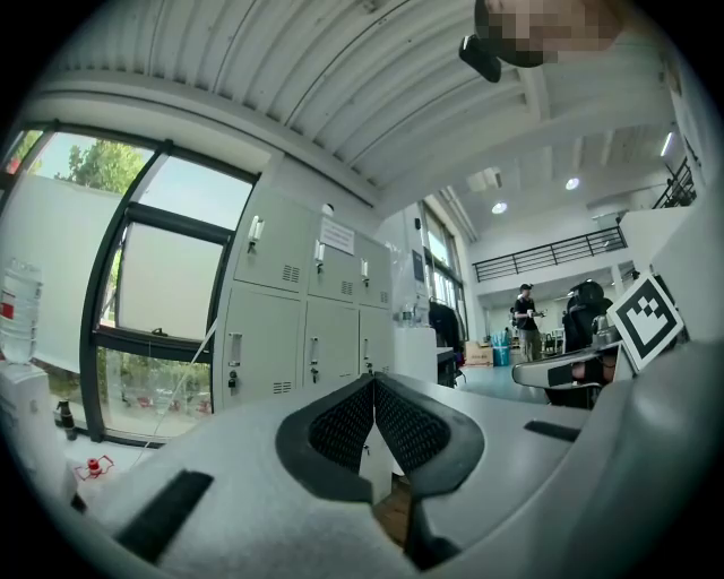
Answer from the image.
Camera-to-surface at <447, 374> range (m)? 1.71
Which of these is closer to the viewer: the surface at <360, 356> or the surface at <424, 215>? surface at <360, 356>
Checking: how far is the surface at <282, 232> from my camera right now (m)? 0.65
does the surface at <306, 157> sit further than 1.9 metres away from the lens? no
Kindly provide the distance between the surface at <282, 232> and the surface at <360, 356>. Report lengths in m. 0.68
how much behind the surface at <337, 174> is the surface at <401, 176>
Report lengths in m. 0.23
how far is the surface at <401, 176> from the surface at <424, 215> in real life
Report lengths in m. 2.21
